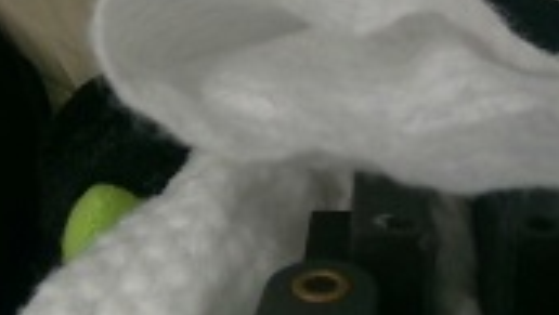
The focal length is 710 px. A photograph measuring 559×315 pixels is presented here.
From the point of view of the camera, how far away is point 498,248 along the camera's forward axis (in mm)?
81

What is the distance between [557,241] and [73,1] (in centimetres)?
36.9

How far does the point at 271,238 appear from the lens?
10.5 cm

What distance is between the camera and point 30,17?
0.404 meters

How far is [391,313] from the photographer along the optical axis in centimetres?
8.1

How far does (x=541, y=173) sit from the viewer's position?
3.50 inches

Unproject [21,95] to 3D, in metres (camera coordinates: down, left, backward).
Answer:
(-0.033, 0.135, -0.390)

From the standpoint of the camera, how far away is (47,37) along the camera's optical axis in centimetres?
40.3

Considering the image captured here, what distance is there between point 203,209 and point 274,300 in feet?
0.107

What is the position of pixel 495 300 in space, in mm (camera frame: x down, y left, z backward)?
(17, -26, -82)

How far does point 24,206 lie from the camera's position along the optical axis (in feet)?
1.219

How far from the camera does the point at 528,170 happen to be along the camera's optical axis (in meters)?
0.089

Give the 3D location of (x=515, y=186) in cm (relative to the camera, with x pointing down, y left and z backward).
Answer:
(0.4, -3.0, -8.8)

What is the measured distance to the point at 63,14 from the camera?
0.401 metres
